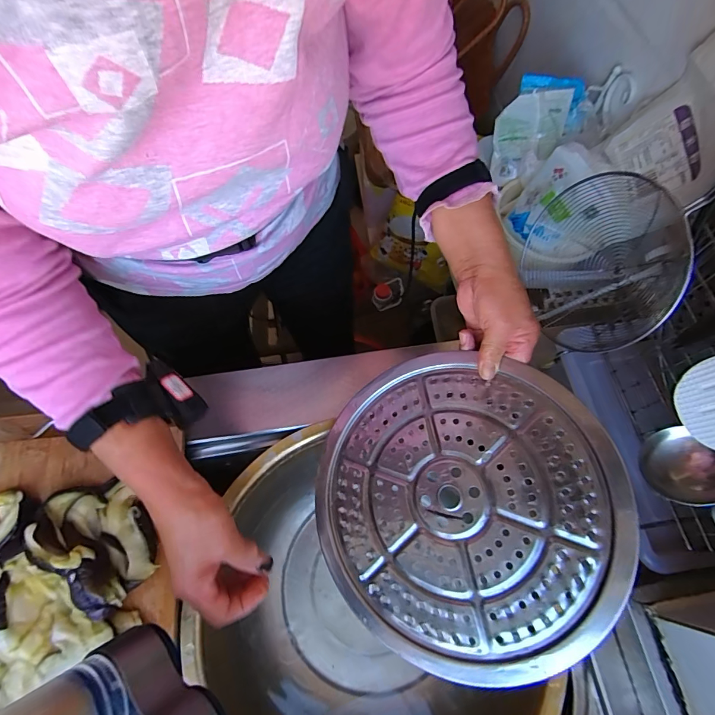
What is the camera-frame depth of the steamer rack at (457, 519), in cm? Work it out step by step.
Edge pixels: (472, 352), (472, 687)
True size parallel to the image plane ≈ 31.8 cm
Size in the image = 687 − 352 = 335 px
Focal length ≈ 390 px
Distance = focal length × true size / size in the image = 390 × 31.8 / 335 = 37.0 cm
